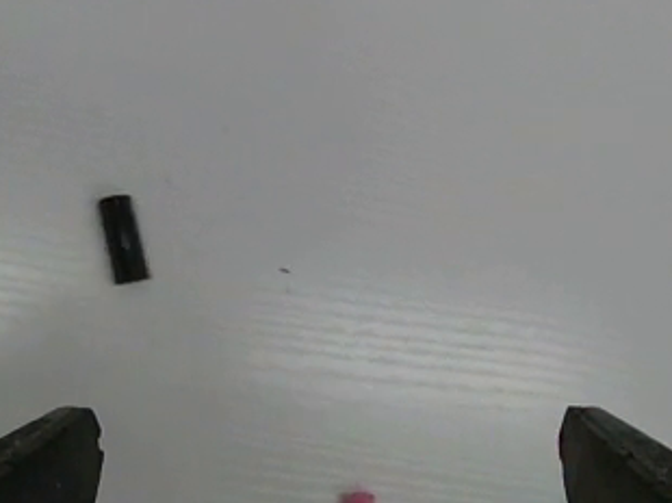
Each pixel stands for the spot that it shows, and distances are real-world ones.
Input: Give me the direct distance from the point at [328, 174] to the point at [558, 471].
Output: about 15.7 cm
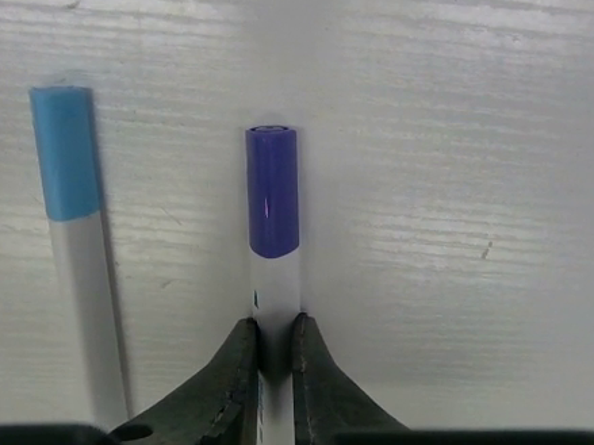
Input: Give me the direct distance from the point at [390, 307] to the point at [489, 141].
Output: about 5.0 cm
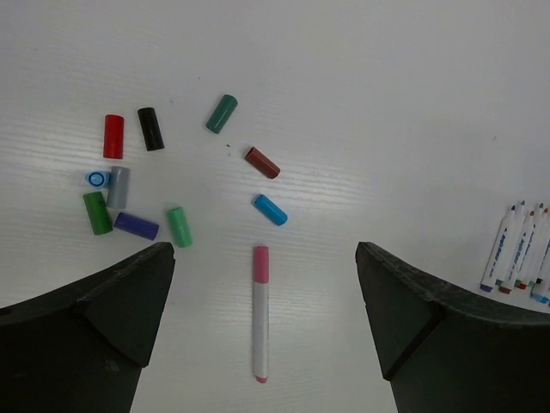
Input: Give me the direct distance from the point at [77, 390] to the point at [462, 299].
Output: about 9.6 cm
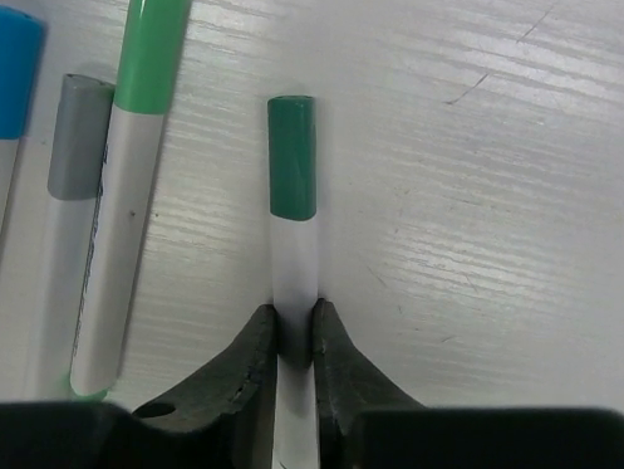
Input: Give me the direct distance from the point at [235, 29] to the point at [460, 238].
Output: about 8.0 cm
